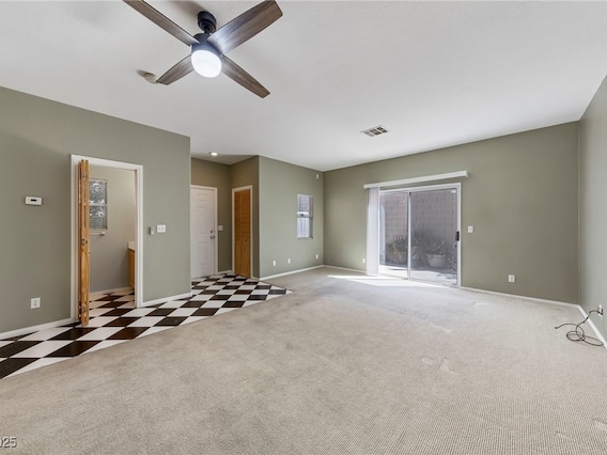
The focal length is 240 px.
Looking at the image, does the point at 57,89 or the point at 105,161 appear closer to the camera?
the point at 57,89

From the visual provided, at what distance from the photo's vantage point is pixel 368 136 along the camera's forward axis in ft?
13.6

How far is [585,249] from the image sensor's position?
332 cm

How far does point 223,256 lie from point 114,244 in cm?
223

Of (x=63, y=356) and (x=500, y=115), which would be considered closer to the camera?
(x=63, y=356)

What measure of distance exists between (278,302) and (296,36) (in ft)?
10.9

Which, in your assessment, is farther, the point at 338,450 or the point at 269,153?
the point at 269,153

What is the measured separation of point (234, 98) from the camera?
2836 millimetres

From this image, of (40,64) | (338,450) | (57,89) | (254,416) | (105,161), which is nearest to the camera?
(338,450)

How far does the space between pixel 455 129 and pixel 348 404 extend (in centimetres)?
415

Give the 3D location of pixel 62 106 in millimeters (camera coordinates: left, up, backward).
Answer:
(2987, 1500, -2909)

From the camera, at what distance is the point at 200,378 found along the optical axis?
1935 mm

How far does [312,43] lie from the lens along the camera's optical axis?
1994 millimetres

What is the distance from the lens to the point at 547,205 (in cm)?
383

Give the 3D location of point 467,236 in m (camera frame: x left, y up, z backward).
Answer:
(-3.05, -0.17, -4.58)

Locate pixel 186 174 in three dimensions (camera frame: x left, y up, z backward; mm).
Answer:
(1972, 887, -3995)

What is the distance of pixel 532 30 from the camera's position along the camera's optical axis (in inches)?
75.4

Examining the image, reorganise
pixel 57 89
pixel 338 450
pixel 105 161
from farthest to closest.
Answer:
1. pixel 105 161
2. pixel 57 89
3. pixel 338 450

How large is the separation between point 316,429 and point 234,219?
5.09 m

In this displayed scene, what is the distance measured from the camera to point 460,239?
466 centimetres

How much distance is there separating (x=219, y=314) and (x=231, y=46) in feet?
9.94

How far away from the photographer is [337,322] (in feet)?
10.1

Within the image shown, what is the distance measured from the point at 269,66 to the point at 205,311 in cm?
314
